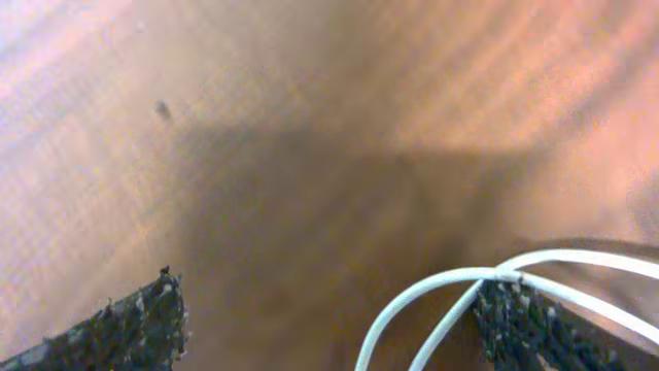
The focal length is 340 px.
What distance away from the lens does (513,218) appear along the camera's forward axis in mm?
96

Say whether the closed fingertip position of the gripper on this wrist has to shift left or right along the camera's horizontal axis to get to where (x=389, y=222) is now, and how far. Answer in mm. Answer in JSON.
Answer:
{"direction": "right", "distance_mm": 19}

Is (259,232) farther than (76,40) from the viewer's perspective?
No

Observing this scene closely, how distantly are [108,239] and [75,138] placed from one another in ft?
0.16

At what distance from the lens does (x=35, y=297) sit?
0.12m

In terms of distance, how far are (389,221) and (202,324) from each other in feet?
0.23

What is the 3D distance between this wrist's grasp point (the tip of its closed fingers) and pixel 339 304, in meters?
0.006

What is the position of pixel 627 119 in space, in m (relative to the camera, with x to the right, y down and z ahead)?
(0.087, -0.019, 0.096)

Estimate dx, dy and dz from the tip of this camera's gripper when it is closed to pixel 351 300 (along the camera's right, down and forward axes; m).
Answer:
(0.008, 0.000, 0.004)

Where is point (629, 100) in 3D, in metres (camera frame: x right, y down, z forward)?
(0.089, -0.024, 0.097)

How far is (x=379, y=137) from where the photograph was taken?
0.360ft

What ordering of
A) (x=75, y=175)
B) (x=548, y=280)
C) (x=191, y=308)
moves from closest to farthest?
(x=548, y=280)
(x=191, y=308)
(x=75, y=175)

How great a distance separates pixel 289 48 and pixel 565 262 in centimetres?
11.2

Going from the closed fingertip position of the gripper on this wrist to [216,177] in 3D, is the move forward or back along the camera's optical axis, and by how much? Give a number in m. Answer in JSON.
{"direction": "forward", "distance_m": 0.024}

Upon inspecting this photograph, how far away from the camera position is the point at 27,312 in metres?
0.12

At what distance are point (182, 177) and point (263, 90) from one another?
0.04 meters

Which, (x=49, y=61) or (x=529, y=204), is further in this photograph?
(x=49, y=61)

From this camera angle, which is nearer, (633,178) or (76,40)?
(633,178)

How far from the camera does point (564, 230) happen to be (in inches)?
3.64

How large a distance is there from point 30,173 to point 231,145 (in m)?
0.09

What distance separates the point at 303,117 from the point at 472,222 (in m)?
0.06

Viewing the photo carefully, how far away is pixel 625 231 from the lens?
0.09 meters

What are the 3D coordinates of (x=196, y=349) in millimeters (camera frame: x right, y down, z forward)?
(-42, 53, 106)

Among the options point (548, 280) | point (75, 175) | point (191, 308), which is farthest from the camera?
point (75, 175)

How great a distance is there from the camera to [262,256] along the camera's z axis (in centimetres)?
10.8

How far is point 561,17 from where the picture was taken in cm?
10.6

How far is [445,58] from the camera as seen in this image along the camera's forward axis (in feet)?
0.37
